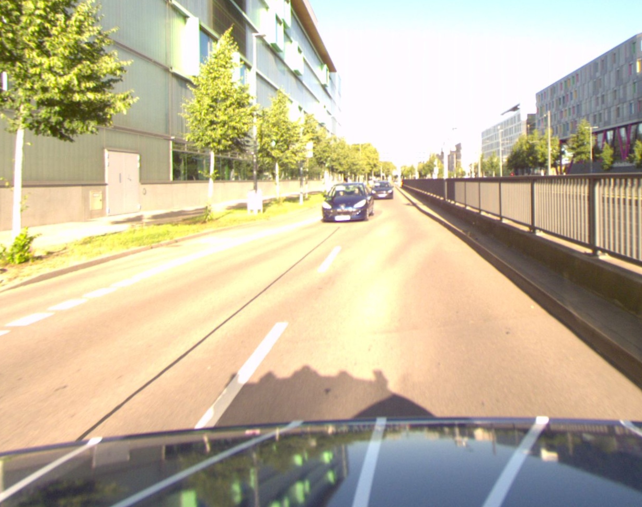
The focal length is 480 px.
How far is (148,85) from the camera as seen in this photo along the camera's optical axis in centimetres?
2304

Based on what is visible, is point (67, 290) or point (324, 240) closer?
point (67, 290)

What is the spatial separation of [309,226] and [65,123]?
899 centimetres

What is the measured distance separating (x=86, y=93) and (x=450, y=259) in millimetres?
8246

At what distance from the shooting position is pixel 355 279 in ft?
26.8

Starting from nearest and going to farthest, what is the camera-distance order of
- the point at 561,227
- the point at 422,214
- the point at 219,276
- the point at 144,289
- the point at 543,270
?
the point at 561,227, the point at 543,270, the point at 144,289, the point at 219,276, the point at 422,214

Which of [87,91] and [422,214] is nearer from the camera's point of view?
[87,91]

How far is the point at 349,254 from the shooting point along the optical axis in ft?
35.9

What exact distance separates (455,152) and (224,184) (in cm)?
1850

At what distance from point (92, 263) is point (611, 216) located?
10.1 meters

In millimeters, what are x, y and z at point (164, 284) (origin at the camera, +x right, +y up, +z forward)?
(-2620, -464, 8903)

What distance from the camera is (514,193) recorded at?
8848 mm

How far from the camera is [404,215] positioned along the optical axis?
2287cm

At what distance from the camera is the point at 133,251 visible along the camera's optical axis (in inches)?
493

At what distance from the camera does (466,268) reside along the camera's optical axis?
8676 mm

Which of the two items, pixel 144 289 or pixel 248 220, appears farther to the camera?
pixel 248 220

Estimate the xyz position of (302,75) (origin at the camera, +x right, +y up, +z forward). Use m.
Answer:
(-1.99, 22.57, 58.25)

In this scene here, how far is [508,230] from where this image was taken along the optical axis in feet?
32.3

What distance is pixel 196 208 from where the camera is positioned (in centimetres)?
2694

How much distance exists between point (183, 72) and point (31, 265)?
19.2 metres

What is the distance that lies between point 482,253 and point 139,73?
63.4 feet

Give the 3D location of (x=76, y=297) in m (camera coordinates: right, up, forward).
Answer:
(-3.78, -0.61, 8.32)

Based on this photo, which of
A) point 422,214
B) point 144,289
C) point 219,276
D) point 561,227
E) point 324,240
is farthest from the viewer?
point 422,214
